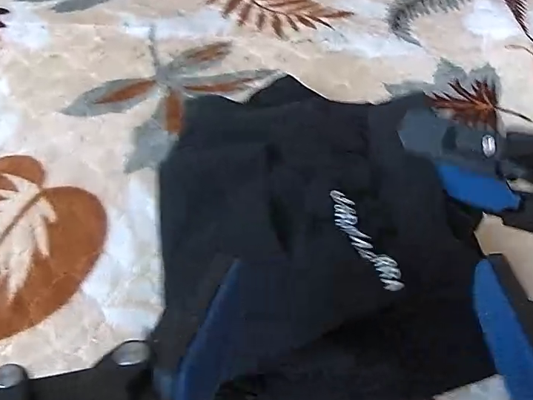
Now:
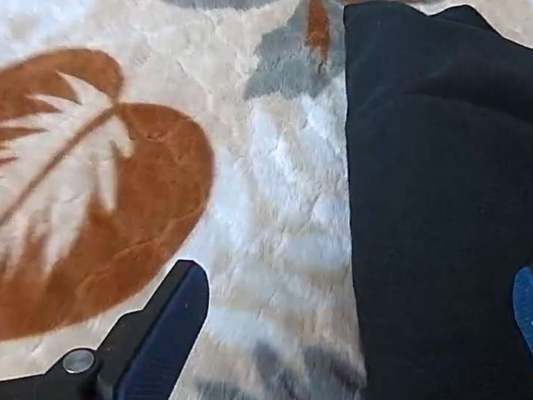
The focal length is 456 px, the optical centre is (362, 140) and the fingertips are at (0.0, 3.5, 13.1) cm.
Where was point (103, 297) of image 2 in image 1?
[45, 309]
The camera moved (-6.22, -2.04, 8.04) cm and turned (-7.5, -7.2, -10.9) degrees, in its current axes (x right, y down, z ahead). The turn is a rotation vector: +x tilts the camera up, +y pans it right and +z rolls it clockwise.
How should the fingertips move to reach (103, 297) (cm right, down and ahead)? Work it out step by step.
In image 1: (45, 309)
Lens distortion: too large to triangulate
Depth ≈ 12.5 cm
Right of the camera ≈ -8.4 cm
Down from the camera ≈ 5.1 cm
From the fingertips = (right, down, depth) − fingertips = (-8.4, 5.1, 12.5) − (0.0, 3.5, 13.1) = (-8.4, 1.6, -0.6) cm
Between the fingers? no
